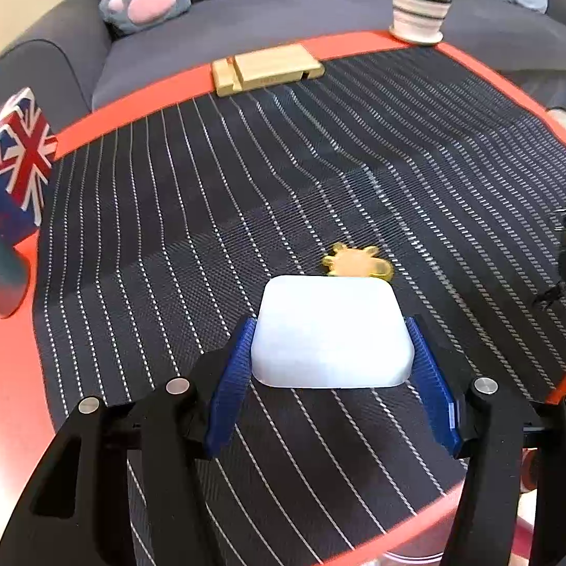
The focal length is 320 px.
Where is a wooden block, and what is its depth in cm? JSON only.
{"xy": [245, 72], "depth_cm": 32.3}
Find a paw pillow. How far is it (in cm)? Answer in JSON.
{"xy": [152, 3], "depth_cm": 55.0}
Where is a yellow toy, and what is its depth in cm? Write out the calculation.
Pixel: (349, 262)
Edge pixels: (323, 257), (391, 264)
Apparent span = sqrt((391 - 323)^2 + (264 - 257)^2) = 68 px
Physical span ≈ 4.3 cm
Distance from the camera = focal length * physical span / apparent span = 320 * 4.3 / 68 = 20.2 cm
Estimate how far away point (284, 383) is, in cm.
9.8
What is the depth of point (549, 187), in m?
0.266
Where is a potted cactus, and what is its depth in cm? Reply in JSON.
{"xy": [419, 5], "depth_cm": 36.2}
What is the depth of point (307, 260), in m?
0.212
